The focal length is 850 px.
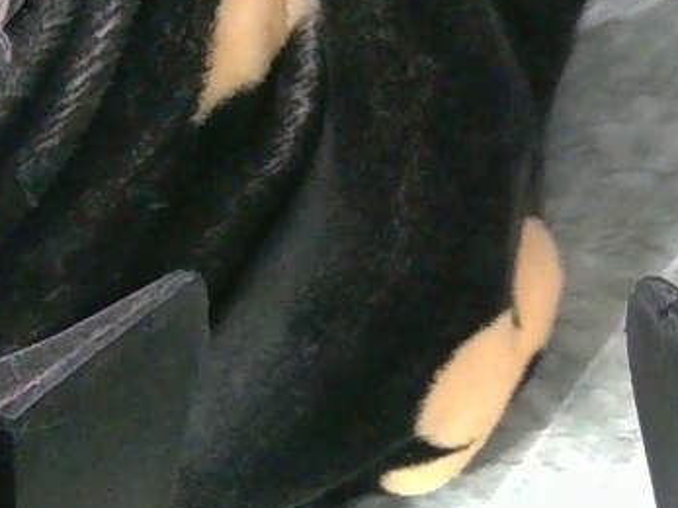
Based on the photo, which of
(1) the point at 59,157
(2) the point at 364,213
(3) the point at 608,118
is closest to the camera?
(1) the point at 59,157

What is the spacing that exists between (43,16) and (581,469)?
0.20m

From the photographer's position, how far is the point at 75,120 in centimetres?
16.4

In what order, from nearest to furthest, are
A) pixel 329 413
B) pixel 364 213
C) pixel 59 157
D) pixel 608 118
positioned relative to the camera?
1. pixel 59 157
2. pixel 364 213
3. pixel 329 413
4. pixel 608 118

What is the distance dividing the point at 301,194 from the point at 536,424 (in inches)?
5.06

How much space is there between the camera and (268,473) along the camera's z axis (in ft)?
0.71

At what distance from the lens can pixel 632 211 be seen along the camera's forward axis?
258mm

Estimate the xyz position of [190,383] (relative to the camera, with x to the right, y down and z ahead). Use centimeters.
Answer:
(-2.4, 2.2, 14.9)

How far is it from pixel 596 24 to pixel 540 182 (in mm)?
57

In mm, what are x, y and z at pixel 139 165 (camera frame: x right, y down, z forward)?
(-39, -18, 176)

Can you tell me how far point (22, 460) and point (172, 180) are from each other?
0.320ft

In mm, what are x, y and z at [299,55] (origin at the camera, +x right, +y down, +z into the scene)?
(-8, -43, 181)

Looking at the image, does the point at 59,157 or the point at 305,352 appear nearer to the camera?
the point at 59,157

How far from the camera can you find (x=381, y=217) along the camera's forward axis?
191 millimetres

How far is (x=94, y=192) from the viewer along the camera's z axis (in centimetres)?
17.7

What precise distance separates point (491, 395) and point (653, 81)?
4.41 inches

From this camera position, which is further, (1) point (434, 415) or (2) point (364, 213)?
(1) point (434, 415)

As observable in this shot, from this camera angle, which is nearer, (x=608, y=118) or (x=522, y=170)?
(x=522, y=170)

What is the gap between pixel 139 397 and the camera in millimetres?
125

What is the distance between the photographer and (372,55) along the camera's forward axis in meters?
0.18

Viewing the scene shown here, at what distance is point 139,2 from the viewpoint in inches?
6.43

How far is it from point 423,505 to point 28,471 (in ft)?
0.75

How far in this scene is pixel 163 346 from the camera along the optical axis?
0.13 meters
